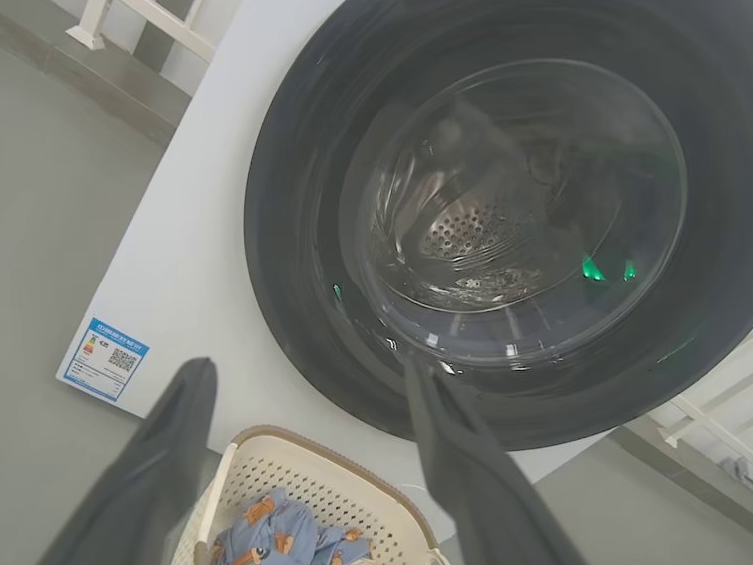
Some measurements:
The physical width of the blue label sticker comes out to 2.6 inches.
